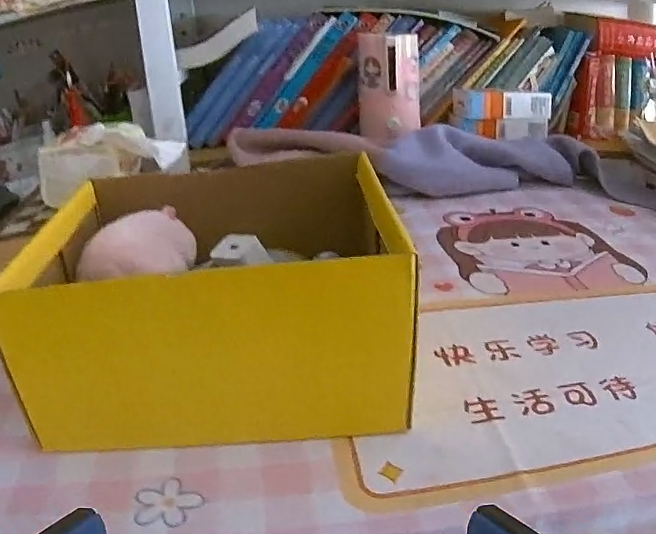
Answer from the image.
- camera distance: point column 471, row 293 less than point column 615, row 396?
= No.
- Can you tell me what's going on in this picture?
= An open yellow box holding a round pink object and some pale items sits on a desk with a pink checked cover, with a row of leaning books and a purple cloth behind it.
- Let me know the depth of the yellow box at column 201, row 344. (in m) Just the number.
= 0.303
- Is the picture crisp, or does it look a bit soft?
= It looks a bit soft and grainy, with fine details smeared.
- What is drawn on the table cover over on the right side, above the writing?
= It's a cartoon girl with long brown hair and a pink headband, holding an open book.
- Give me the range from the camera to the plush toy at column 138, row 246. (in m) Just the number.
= 0.402
